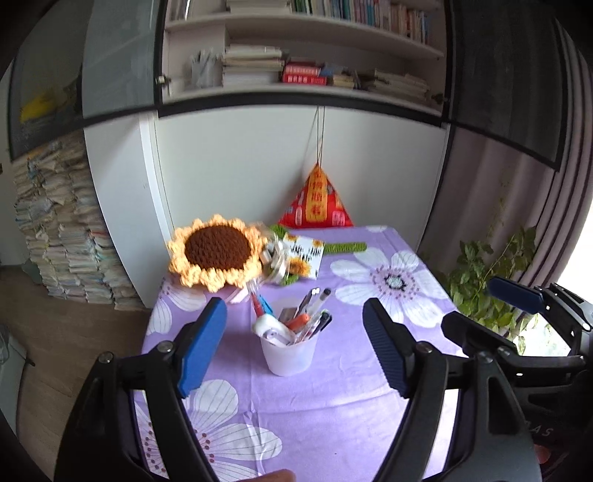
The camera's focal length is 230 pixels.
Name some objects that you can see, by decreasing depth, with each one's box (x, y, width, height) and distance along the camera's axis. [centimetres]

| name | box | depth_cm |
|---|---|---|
| paper stack | [359, 70, 71, 35] | 68.6 |
| red triangular hanging pouch | [279, 164, 74, 64] | 63.4 |
| red book | [282, 73, 45, 12] | 54.7 |
| red book | [284, 64, 37, 12] | 53.0 |
| paper stack | [222, 44, 62, 43] | 52.6 |
| sunflower card | [283, 233, 41, 47] | 47.0 |
| crochet sunflower | [168, 215, 99, 77] | 39.5 |
| white plastic cup | [261, 334, 58, 42] | 25.5 |
| pen | [305, 288, 26, 28] | 25.3 |
| pen | [246, 280, 20, 37] | 24.7 |

